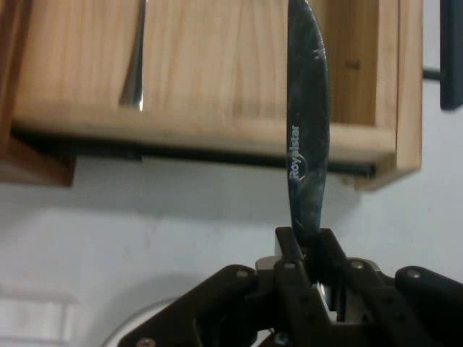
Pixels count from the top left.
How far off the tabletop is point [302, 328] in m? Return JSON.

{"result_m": 0.284}

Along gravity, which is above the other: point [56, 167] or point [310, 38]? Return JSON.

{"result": "point [310, 38]"}

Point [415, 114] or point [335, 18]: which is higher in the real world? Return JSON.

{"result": "point [415, 114]"}

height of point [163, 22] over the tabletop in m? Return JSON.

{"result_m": 0.000}

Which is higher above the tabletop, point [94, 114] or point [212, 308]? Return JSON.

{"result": "point [212, 308]"}

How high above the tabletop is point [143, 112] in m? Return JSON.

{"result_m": 0.124}

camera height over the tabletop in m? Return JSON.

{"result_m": 0.388}

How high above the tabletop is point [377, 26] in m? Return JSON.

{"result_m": 0.105}

